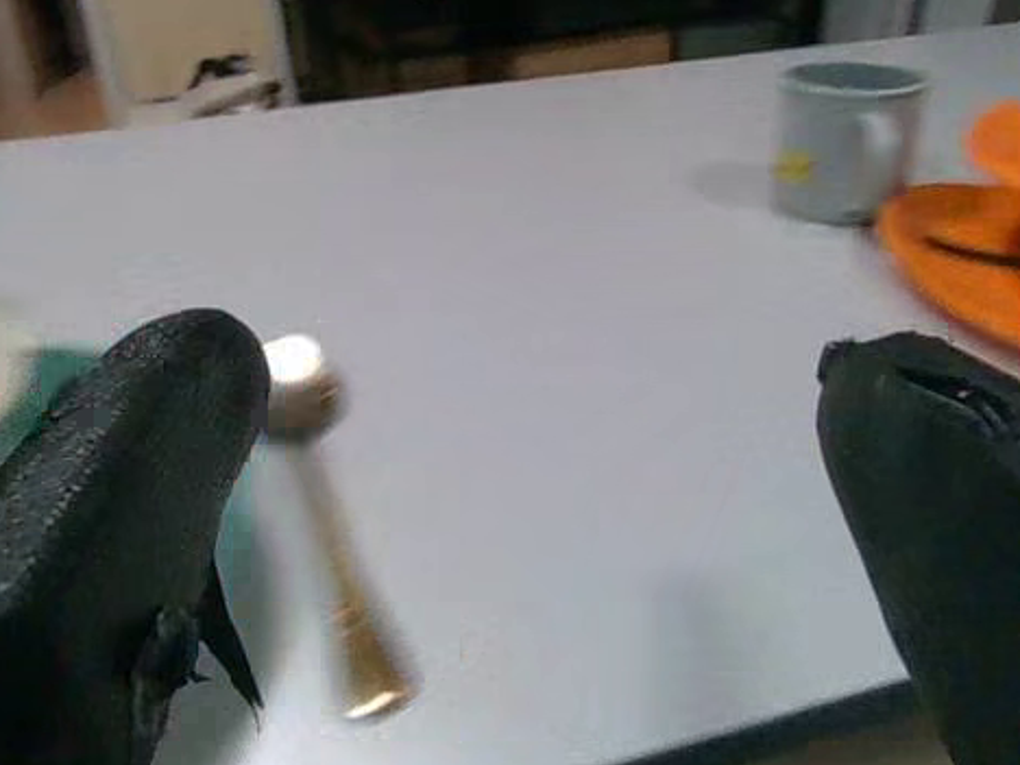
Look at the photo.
- To move the mug farther from the middle of the picture, which way would it have to go, left or right?
= right
- Going by the picture, should the mug be shifted right or left to make it more off-centre?
= right
